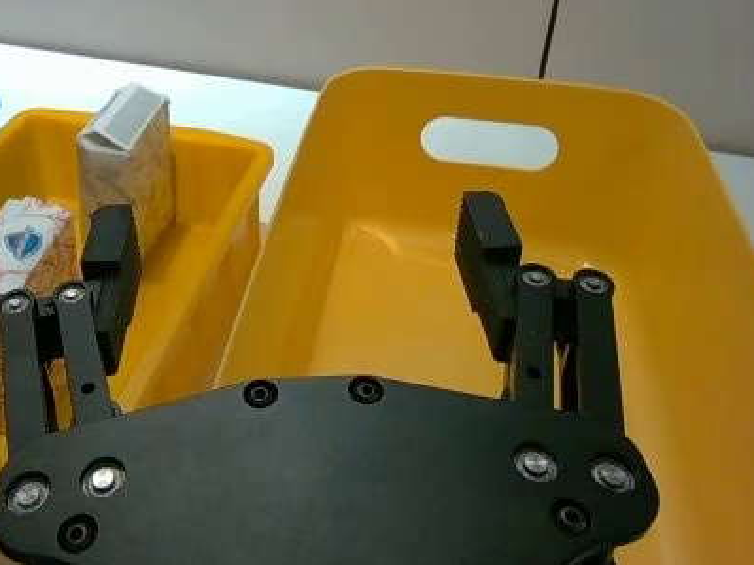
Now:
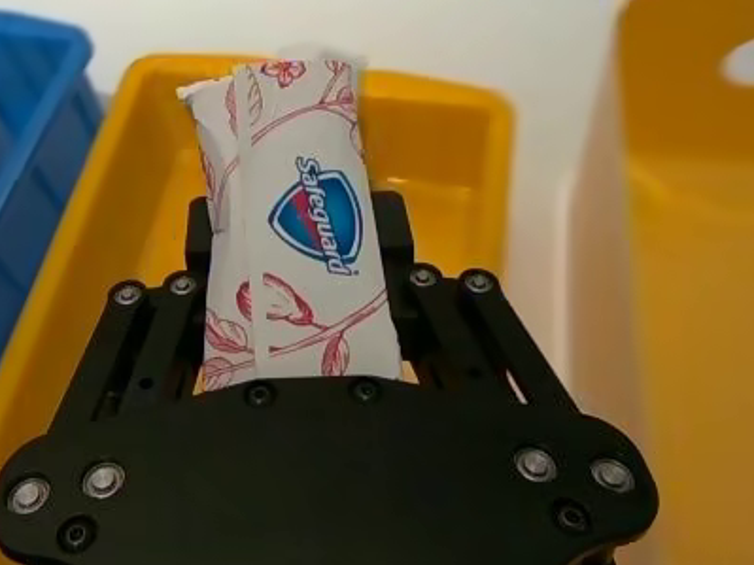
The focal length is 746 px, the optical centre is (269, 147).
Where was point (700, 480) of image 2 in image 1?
hidden
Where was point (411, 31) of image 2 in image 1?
hidden
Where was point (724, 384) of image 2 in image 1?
[408, 362]
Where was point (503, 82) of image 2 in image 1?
hidden
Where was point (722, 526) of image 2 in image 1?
hidden
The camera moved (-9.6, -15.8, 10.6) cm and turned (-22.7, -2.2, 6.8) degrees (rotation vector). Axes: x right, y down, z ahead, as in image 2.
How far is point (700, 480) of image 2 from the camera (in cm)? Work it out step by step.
In image 1: hidden, so can't triangulate
Estimated depth ≈ 29.3 cm
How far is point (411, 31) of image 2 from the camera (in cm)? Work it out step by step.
In image 1: hidden, so can't triangulate
Estimated depth ≈ 44.5 cm
